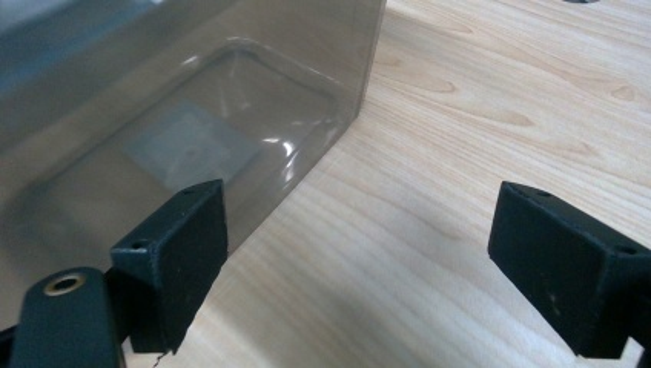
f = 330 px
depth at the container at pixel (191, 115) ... 21.5 centimeters.
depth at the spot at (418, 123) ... 20.4 centimeters.
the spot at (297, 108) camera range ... 21.5 centimeters.
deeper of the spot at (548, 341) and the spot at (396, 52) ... The spot at (396, 52).
